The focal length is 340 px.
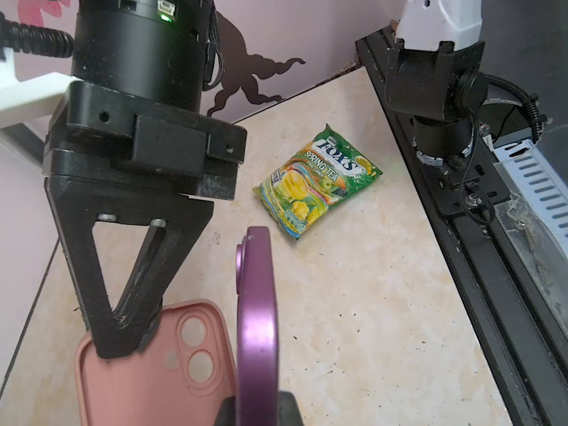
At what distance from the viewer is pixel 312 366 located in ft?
1.218

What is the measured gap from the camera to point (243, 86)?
2.356 ft

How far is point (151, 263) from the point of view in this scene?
0.161 m

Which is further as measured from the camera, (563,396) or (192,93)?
(563,396)

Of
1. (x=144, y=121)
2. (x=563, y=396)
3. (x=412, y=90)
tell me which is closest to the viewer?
(x=144, y=121)

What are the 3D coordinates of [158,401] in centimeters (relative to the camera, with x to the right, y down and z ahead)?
(-5.8, 8.1, 15.0)

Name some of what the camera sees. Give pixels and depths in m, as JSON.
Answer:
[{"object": "empty pink phone case", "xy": [144, 408], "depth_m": 0.145}, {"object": "purple phone", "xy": [256, 333], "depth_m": 0.061}]

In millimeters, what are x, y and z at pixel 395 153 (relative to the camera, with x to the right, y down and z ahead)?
(151, -76, 493)

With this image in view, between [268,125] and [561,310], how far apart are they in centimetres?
48.0

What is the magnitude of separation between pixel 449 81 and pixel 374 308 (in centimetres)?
22.5

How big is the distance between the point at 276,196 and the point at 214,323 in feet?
1.046

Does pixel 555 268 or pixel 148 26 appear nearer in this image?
pixel 148 26

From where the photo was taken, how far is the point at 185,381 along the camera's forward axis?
0.160 meters

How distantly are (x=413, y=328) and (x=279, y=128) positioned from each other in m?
0.393

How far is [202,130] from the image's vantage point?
0.409ft

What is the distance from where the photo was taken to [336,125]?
57.0 cm

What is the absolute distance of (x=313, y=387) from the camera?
1.178 ft

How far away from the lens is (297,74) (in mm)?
713
